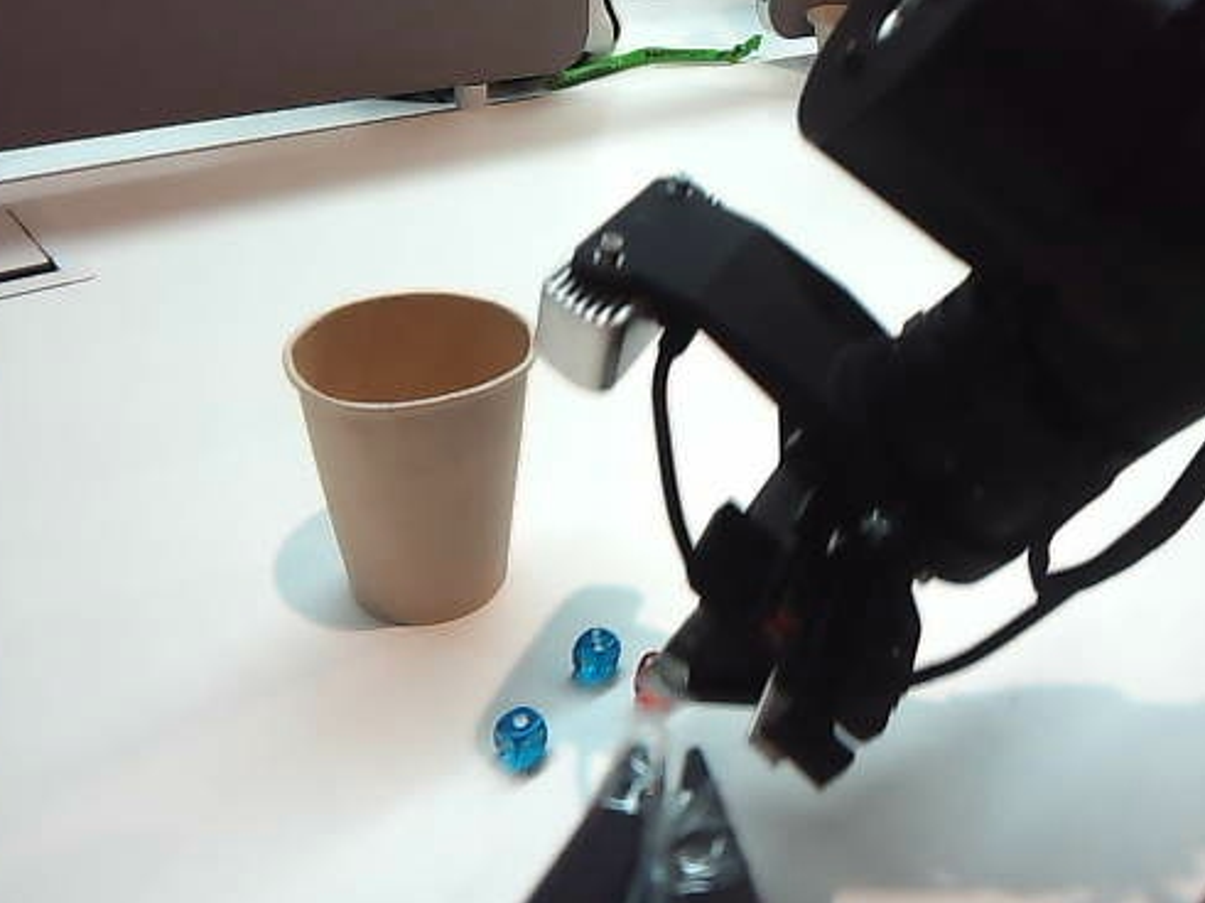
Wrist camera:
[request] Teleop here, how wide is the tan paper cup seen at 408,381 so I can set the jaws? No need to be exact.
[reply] Around 6 cm.
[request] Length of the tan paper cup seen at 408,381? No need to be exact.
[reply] Around 11 cm.
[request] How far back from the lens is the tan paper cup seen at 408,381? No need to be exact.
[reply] Around 39 cm.
